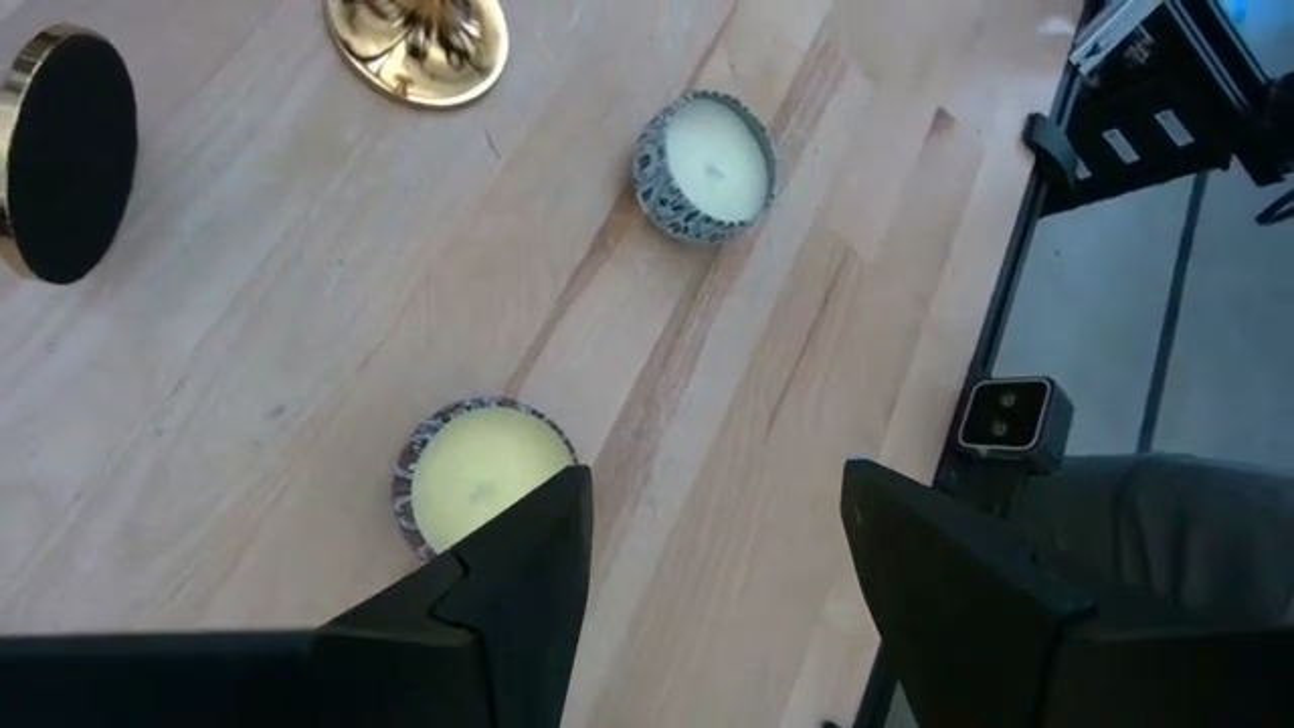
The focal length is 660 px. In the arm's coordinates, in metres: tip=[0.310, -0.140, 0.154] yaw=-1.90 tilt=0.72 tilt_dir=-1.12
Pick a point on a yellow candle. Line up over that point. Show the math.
Yellow candle: pixel (480, 476)
Spot straight below the gripper: (481, 473)
Gap right in the image ~ -0.001 m
Gap up in the image ~ 0.000 m
Image right, in the arm's axes = (cos(yaw), sin(yaw)) = (cos(-1.90), sin(-1.90)) = (-0.323, -0.946)
Image up, in the arm's axes = (-sin(yaw), cos(yaw)) = (0.946, -0.323)
Move = gap right * image right + gap up * image up = -0.001 * (-0.323, -0.946) + 0.000 * (0.946, -0.323) = (0.000, 0.001) m
Goal = tip + move = (0.310, -0.140) + (0.000, 0.001) = (0.310, -0.139) m
Length of the move = sqrt(0.000**2 + 0.001**2) = 0.001 m
Lined up already (within 0.02 m)? 0.001 < 0.02, so yes
